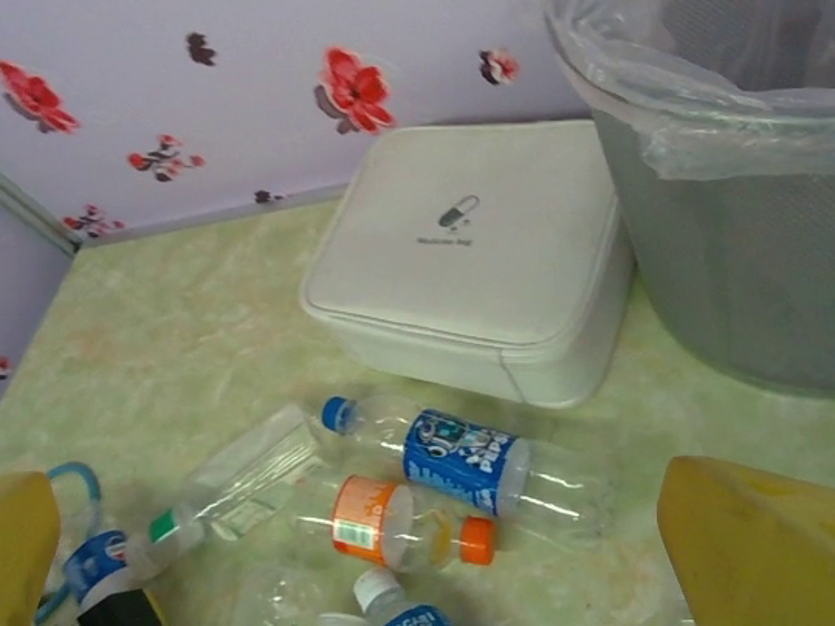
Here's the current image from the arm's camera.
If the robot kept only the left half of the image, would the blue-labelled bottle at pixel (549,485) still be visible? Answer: No.
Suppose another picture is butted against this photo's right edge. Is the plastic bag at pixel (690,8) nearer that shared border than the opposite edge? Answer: Yes.
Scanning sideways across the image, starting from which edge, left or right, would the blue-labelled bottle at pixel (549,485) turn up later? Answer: Left.
